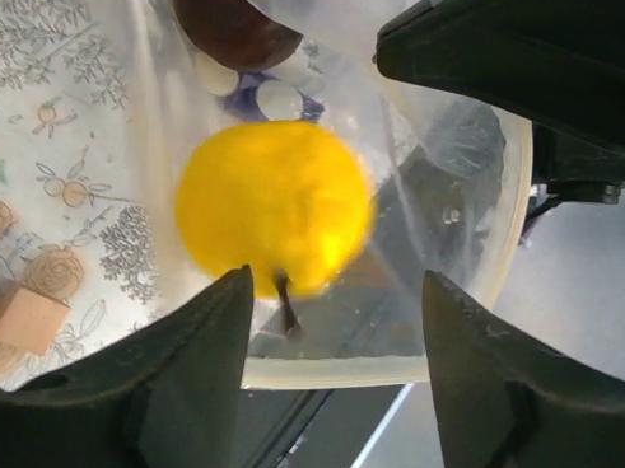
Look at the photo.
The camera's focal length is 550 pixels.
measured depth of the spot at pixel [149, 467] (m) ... 0.075
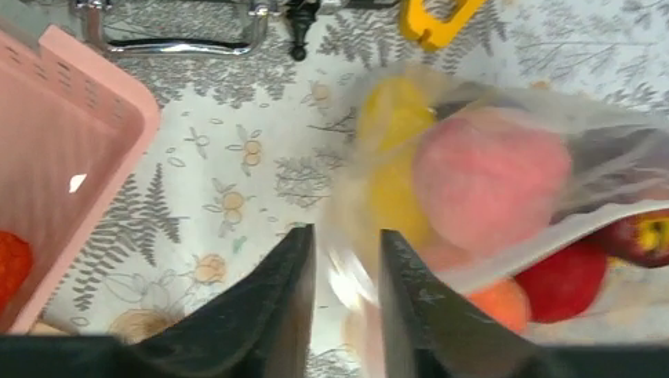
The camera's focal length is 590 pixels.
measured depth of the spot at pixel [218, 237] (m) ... 0.371
